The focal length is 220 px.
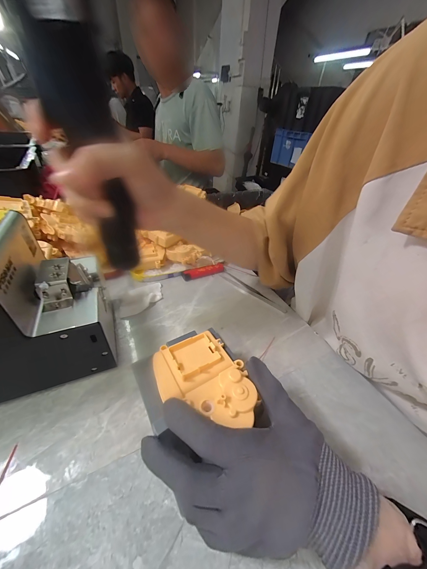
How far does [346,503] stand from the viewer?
0.138 metres

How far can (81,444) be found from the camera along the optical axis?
197 mm

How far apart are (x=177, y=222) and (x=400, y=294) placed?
0.685ft

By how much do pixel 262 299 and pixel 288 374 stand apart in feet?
0.428

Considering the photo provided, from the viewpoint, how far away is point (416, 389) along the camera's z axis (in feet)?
0.626

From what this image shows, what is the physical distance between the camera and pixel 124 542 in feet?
0.506

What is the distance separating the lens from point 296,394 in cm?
24.2

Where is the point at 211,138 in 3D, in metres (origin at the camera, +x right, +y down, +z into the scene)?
(-0.010, -0.680, 1.016)

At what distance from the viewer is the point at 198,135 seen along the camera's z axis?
949mm

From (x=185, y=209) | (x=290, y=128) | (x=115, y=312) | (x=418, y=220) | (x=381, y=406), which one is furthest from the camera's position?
(x=290, y=128)

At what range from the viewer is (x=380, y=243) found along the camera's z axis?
187 millimetres

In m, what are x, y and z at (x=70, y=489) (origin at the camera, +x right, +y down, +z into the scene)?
(-0.114, 0.163, 0.173)

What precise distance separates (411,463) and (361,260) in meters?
0.190

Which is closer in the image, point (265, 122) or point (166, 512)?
point (166, 512)

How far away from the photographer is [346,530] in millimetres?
132

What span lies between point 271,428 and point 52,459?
0.617ft

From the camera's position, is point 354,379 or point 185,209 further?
point 354,379

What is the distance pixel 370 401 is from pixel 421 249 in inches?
6.81

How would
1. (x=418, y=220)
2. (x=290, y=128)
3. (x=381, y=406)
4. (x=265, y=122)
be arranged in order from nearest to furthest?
(x=418, y=220) < (x=381, y=406) < (x=290, y=128) < (x=265, y=122)

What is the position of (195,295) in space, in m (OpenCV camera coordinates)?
(-0.031, 0.018, 0.360)

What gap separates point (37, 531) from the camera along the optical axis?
0.155 meters

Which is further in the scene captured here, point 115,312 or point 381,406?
point 115,312

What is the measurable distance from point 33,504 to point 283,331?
0.296m
